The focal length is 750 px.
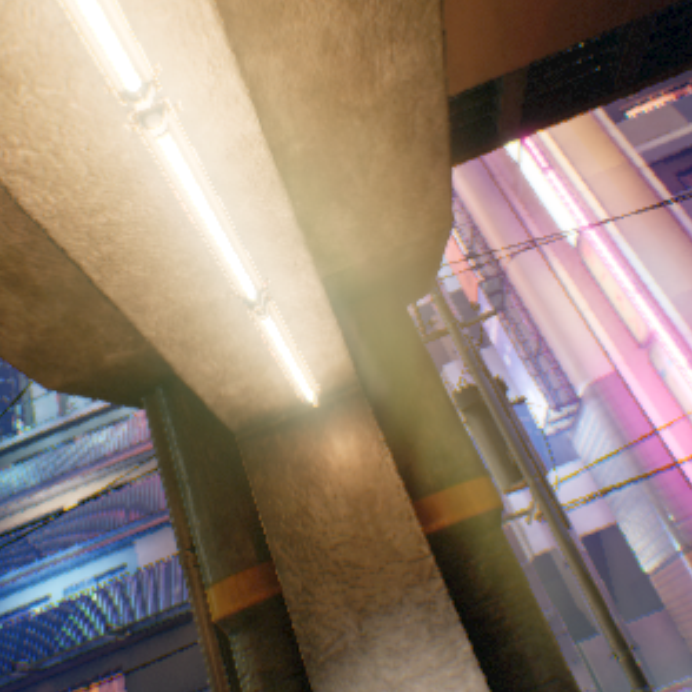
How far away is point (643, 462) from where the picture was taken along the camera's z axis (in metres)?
21.2

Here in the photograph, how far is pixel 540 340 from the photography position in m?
24.1

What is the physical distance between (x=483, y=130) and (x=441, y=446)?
4.82m

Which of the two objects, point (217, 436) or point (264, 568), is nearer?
point (264, 568)

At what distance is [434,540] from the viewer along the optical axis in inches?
325

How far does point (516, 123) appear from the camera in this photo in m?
10.5

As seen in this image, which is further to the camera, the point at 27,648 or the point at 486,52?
the point at 27,648

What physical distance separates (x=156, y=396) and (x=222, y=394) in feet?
8.31

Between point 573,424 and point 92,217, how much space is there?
22.6 m

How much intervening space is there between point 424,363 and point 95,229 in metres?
5.13

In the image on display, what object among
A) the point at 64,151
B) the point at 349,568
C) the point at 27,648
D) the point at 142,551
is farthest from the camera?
the point at 142,551

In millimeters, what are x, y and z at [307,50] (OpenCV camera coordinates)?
(-265, -1989, 4791)

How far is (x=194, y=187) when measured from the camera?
445cm

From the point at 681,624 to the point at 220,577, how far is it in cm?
1919

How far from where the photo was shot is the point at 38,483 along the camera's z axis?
2671 cm

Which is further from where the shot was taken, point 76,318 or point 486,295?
point 486,295

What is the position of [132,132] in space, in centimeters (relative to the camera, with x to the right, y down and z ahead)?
(-121, -121, 403)

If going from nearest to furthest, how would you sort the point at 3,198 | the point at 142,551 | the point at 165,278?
the point at 3,198 < the point at 165,278 < the point at 142,551

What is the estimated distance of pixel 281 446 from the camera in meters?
8.45

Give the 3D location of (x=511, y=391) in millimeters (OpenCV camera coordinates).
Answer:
(5595, 1335, 27357)

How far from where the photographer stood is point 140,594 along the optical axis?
2122 centimetres

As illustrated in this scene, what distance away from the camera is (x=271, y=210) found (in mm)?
5165

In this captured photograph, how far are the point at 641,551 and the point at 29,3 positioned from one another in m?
24.4
